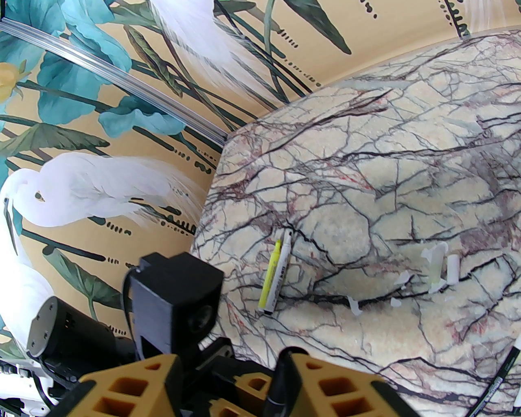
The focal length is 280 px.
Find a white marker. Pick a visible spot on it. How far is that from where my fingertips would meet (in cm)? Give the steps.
Where the fingertips would meet: at (241, 347), depth ≈ 9.0 cm
White marker: at (277, 281), depth ≈ 41.3 cm
Ahead = object depth − fingertip depth = 41.3 − 9.0 = 32.3 cm
Right of the fingertips ≈ 6.4 cm
Down from the fingertips ≈ 6.0 cm
Total distance = √(ahead² + right² + down²) = √(32.3² + 6.4² + 6.0²) = 33.5 cm
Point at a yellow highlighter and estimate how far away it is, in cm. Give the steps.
Location: (274, 260)
Edges: (260, 310), (279, 239)
Span in the image = √((279 − 260)² + (310 − 239)²) = 73 px
Actual span ≈ 12.2 cm
Depth = focal length × actual span / span in the image = 280 × 12.2 / 73 = 46.8 cm
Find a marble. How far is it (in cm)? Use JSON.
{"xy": [400, 159], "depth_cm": 32.6}
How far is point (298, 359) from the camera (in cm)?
7.9
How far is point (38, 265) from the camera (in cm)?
54.6
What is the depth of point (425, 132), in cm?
30.2
